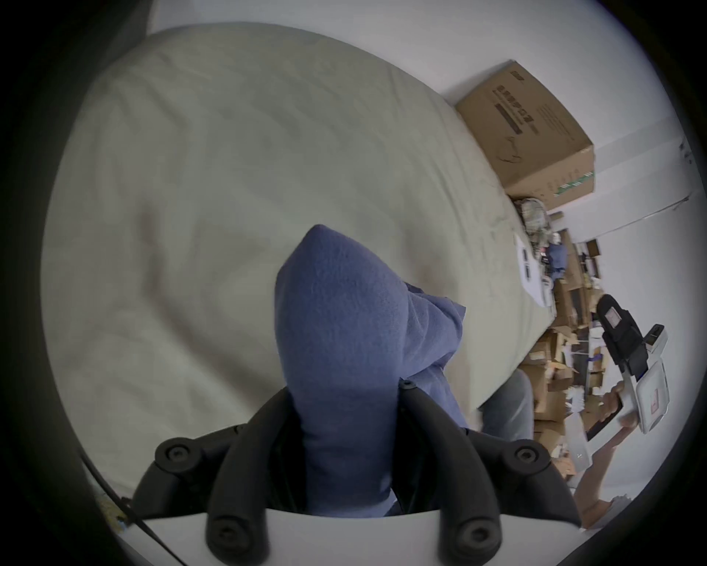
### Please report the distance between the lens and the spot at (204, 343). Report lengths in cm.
13.2cm

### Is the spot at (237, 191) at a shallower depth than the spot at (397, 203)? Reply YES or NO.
YES

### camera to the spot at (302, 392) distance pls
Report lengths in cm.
7.2cm

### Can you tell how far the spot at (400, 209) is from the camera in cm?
27.2cm

